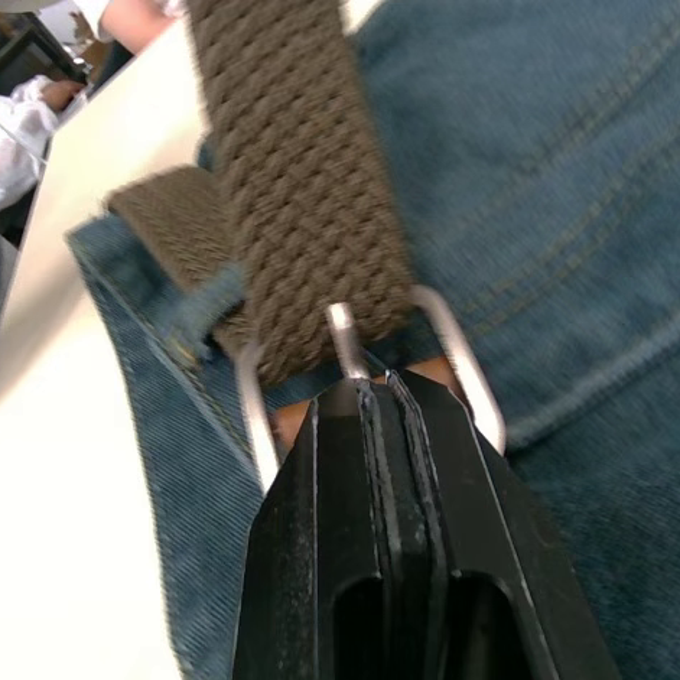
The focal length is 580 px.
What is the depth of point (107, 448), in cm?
22.3
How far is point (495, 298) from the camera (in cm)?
12.1
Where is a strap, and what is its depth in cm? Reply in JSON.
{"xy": [302, 172], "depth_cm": 10.2}
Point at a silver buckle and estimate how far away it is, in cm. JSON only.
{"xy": [426, 299], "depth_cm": 10.8}
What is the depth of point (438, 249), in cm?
14.1
